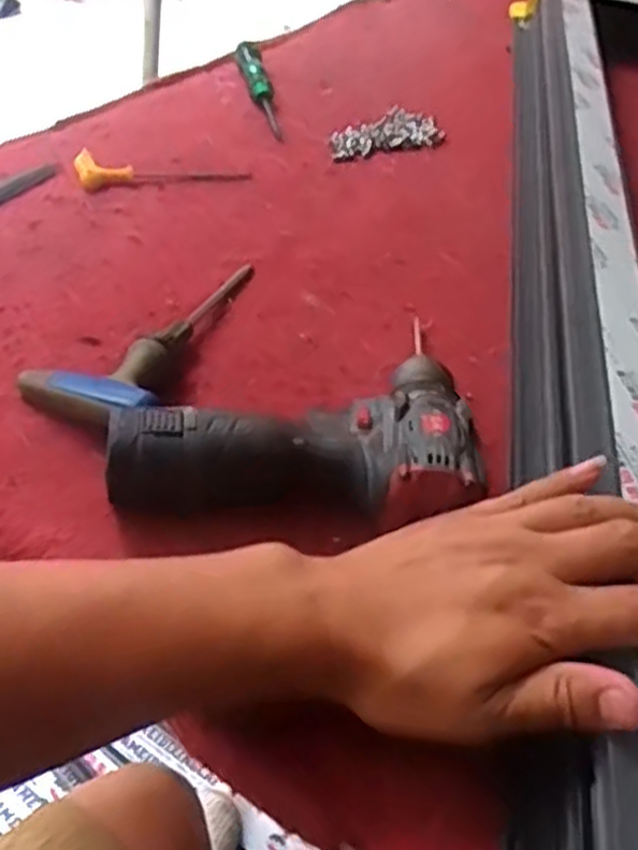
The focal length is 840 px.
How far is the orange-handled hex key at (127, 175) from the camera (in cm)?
73.0
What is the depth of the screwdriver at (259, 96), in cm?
86.1
